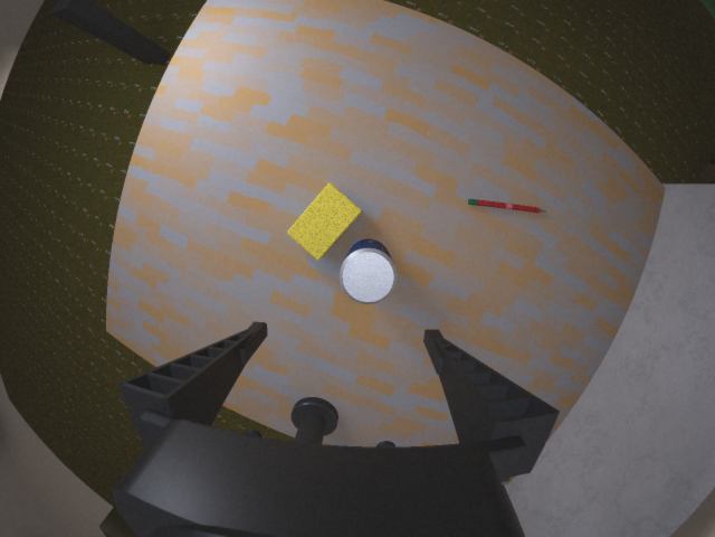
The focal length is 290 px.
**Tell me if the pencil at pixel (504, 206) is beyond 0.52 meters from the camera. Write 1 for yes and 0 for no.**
0

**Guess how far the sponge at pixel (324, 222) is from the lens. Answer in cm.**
It's about 39.8 centimeters away.

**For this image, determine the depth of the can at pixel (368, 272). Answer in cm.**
32.4 centimeters, roughly.

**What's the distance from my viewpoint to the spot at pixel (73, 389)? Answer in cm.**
Roughly 143.9 centimeters.

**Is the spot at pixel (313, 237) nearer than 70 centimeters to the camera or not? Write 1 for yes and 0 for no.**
1

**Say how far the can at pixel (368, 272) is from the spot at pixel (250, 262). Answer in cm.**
Around 22.8 centimeters.

